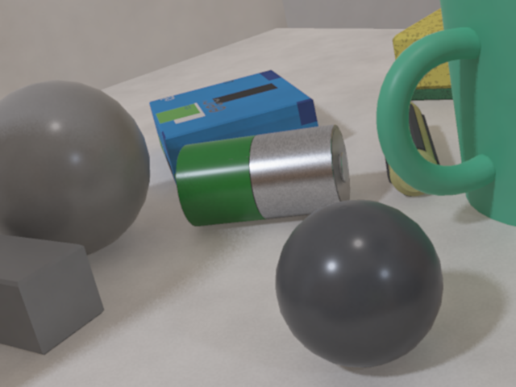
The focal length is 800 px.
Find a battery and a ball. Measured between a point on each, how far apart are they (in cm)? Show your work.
Battery: at (263, 176), depth ≈ 29.4 cm
Ball: at (359, 283), depth ≈ 18.5 cm
Difference in the image plane ≈ 3.5 cm
Depth difference = 29.4 − 18.5 = 10.9 cm
Total distance = √(difference in the image plane² + depth difference²) = √(3.5² + 10.9²) = 11.4 cm
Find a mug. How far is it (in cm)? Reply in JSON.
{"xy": [474, 106], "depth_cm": 26.0}
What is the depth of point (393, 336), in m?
0.189
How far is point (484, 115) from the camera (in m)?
0.257
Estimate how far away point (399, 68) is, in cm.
24.1
